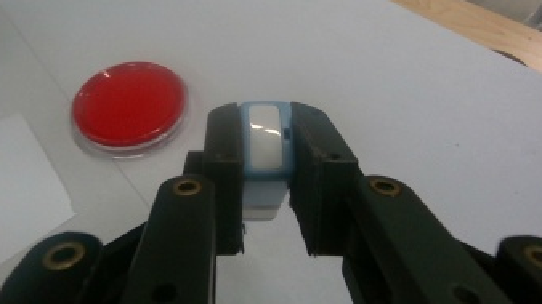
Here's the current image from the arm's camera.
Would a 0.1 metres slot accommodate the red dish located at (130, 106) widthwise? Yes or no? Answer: yes
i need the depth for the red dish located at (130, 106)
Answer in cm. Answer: 23.4 centimetres
